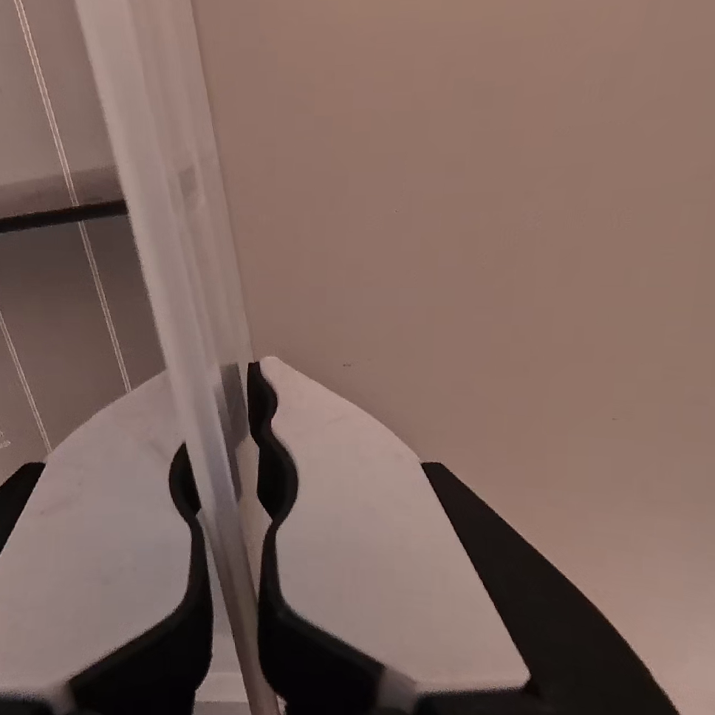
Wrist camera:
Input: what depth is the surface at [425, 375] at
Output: 7.2 inches
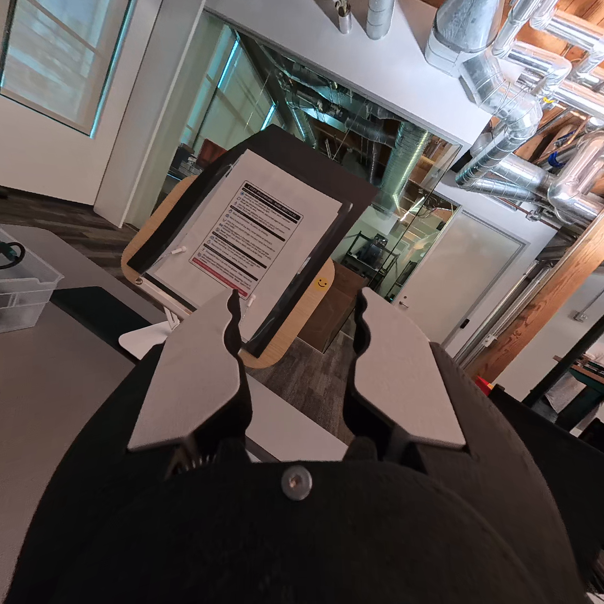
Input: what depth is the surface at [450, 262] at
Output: 143.7 inches
